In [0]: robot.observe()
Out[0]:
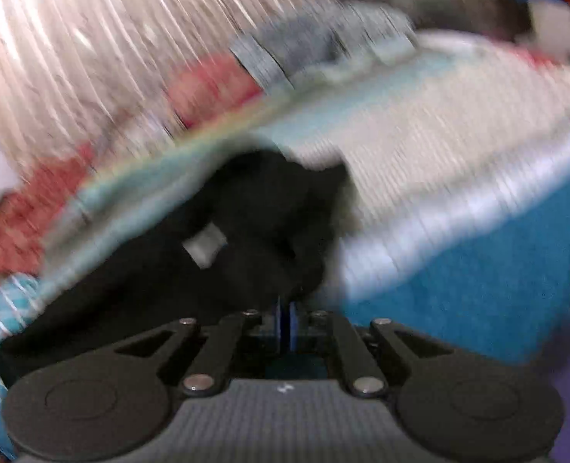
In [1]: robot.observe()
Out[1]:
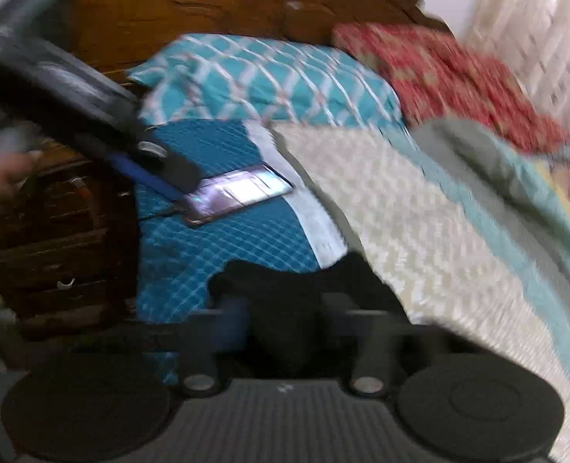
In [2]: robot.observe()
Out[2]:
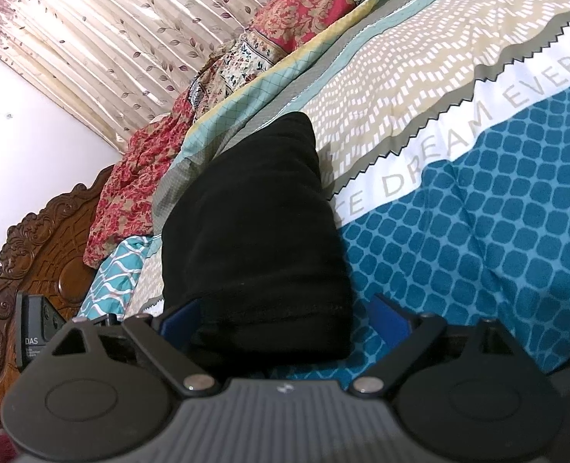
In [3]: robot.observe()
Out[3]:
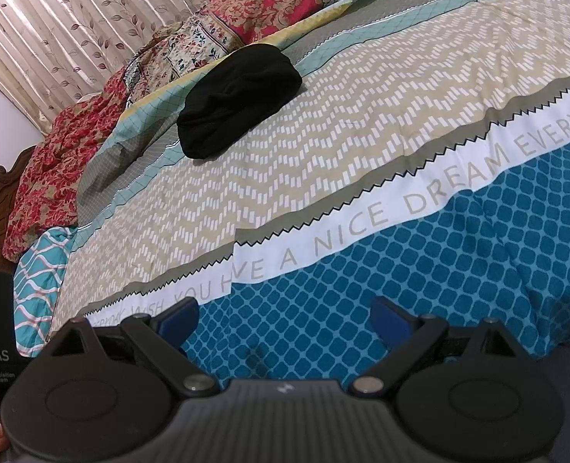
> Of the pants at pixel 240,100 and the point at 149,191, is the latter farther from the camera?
yes
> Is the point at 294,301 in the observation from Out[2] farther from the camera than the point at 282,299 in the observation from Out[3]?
no
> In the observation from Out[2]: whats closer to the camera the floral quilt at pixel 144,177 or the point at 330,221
the point at 330,221
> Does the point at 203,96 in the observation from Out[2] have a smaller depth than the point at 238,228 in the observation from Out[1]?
no
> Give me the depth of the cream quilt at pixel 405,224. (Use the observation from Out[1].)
about 15 in
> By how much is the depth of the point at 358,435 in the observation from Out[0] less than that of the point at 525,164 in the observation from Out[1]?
18 in
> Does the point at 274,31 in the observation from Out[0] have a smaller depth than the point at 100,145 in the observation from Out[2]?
yes
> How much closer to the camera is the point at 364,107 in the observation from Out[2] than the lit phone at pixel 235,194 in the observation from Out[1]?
4 in
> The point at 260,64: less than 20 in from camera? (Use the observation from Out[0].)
no
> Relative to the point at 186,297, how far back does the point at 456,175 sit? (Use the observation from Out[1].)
about 12 in
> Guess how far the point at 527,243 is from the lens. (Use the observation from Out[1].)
about 16 in
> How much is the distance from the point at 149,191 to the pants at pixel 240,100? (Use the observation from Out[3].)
about 10 in
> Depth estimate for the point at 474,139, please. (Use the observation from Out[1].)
about 24 in
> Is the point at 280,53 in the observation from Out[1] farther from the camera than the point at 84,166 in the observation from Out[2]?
no
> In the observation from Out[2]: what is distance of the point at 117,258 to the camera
about 35 in
